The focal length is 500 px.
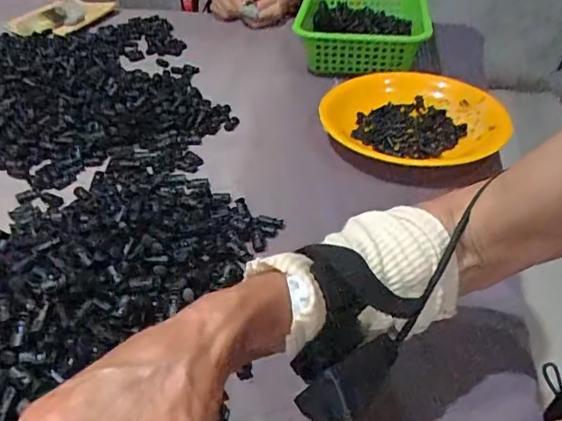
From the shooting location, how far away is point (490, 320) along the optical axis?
448 mm

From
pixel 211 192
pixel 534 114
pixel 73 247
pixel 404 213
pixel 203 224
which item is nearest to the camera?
pixel 404 213

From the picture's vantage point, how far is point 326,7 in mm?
1000

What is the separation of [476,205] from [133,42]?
84.4cm

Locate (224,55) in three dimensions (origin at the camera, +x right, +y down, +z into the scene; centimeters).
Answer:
(-10.2, -27.7, 89.7)

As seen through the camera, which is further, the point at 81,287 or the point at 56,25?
the point at 56,25

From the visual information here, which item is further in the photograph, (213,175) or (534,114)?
(534,114)

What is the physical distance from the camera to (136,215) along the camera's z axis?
20.47 inches

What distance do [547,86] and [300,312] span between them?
5.868ft

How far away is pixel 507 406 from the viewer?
1.270ft

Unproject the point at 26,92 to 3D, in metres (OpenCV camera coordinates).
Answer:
(-0.379, -0.177, 0.747)

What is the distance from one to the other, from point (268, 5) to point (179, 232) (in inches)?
27.42

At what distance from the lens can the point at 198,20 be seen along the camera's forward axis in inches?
42.21

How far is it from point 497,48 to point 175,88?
123.4 cm

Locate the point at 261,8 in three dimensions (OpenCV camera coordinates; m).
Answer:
(-0.041, -0.414, 1.026)

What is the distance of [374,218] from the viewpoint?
1.074ft

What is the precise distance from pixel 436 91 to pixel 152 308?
0.539m

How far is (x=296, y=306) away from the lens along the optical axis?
25.2 cm

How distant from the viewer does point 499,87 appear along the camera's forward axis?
1687 millimetres

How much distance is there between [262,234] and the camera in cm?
53.7

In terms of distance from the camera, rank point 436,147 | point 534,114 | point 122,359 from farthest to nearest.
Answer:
1. point 534,114
2. point 436,147
3. point 122,359

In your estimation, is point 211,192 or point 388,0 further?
point 388,0

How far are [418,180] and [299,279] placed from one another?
408 millimetres
